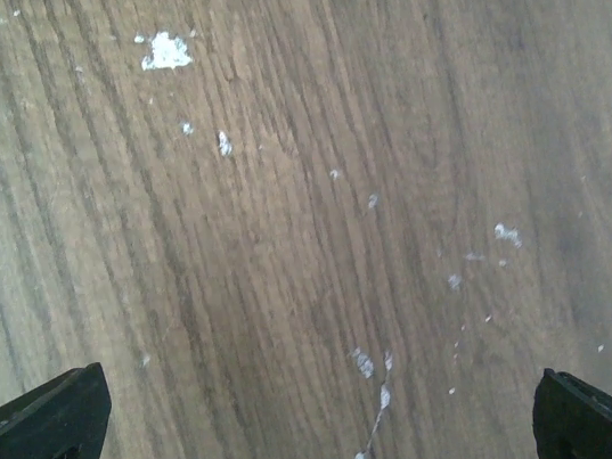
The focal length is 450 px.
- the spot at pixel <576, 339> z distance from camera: 27 cm.
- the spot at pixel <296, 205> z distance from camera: 20 cm.
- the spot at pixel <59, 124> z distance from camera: 17 cm.
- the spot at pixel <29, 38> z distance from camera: 17 cm.
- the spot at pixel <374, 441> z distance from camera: 21 cm.
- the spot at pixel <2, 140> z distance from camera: 16 cm.
